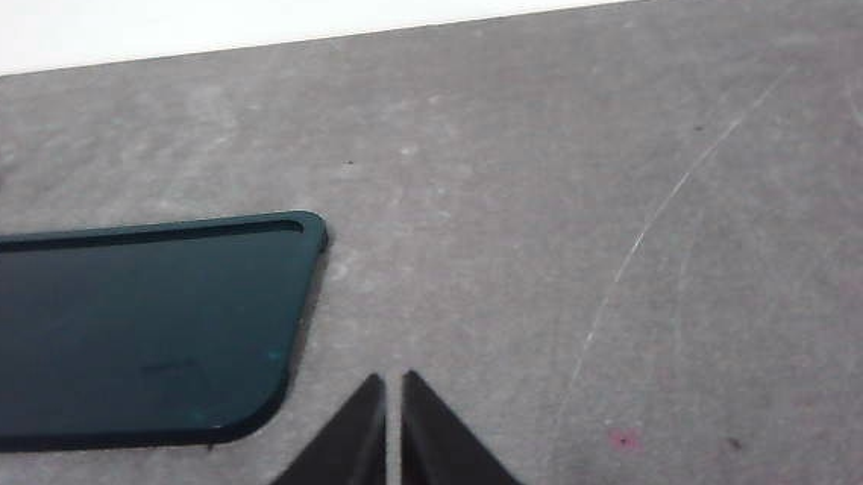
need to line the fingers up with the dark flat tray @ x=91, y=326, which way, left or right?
From what I can see, left.

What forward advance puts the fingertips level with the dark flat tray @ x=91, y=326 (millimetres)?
About 201 mm.

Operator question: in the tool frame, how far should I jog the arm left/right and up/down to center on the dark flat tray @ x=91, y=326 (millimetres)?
Go 150 mm to the left and 98 mm down.

